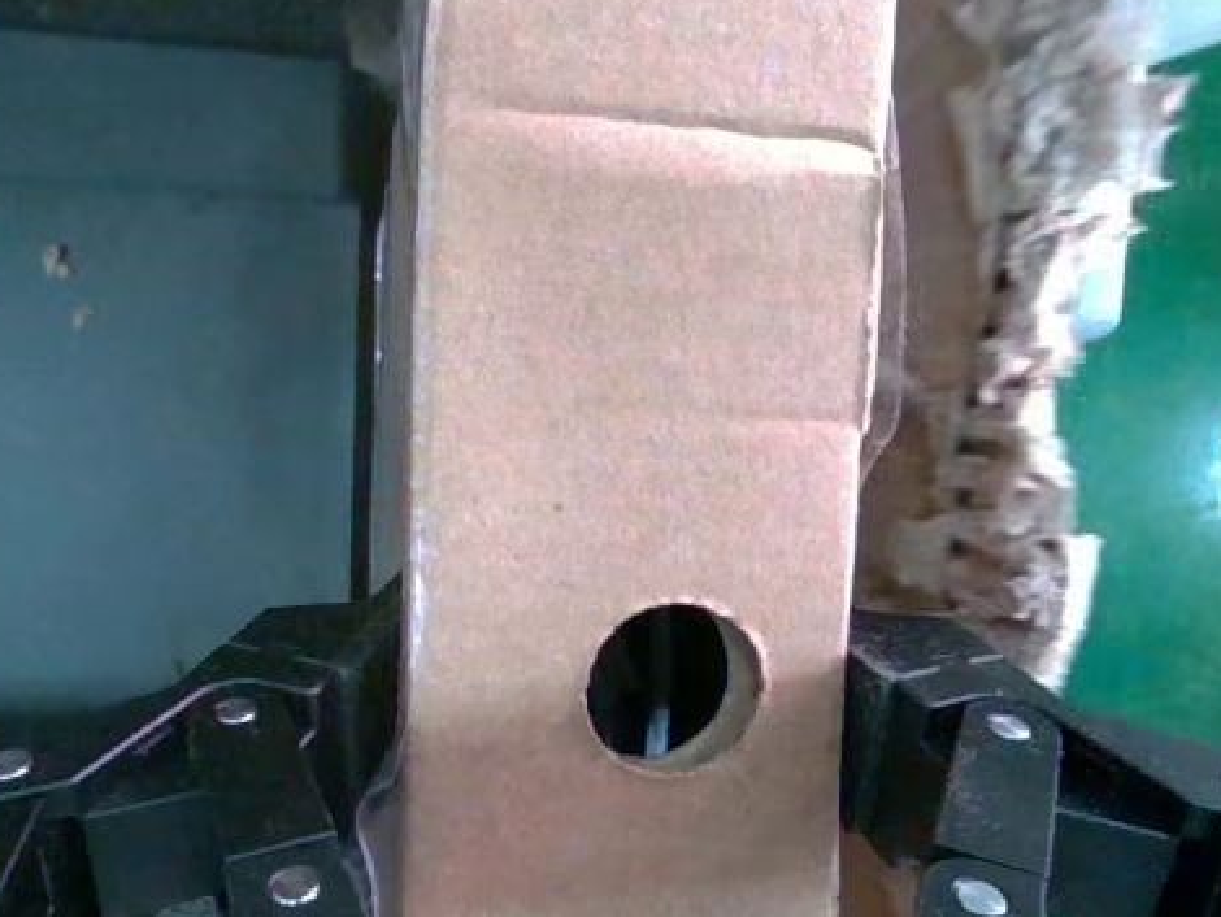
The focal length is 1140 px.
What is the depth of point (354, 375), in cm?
36.5
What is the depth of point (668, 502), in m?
0.127
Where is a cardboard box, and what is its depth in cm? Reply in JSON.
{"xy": [635, 237], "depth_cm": 12.4}
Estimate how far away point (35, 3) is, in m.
0.266
